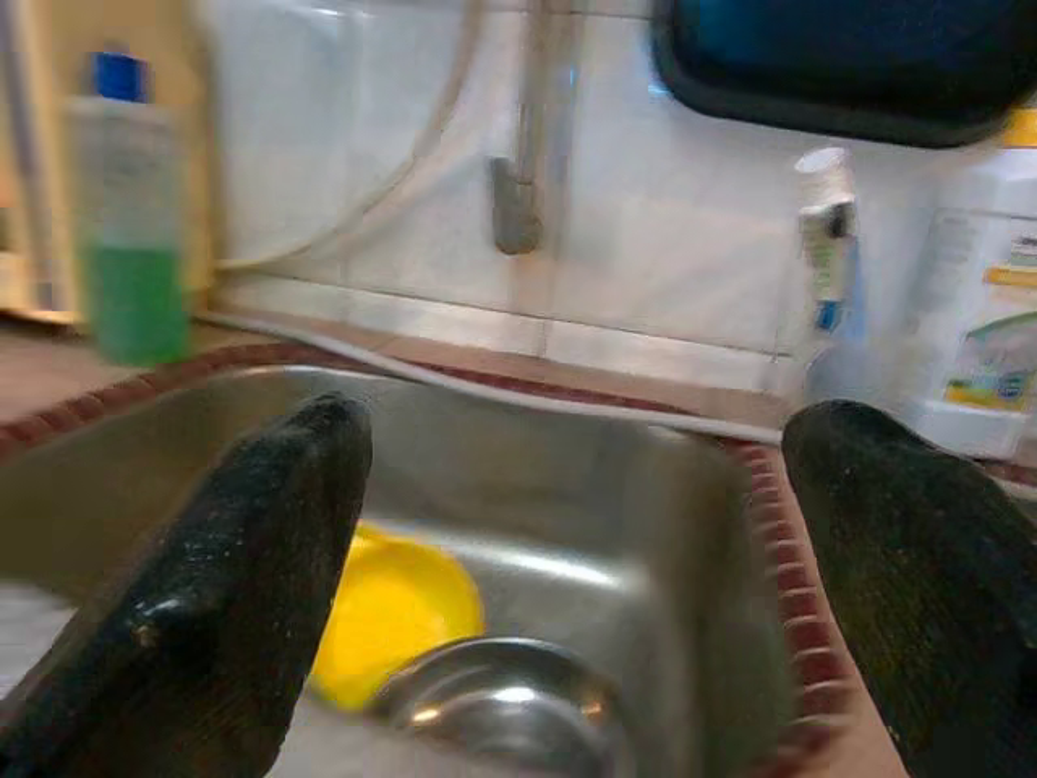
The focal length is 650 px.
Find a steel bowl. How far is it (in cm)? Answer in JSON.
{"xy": [501, 699], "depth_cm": 37.7}
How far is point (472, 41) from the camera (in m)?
0.513
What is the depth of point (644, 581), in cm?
48.2
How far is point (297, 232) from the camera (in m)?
0.583
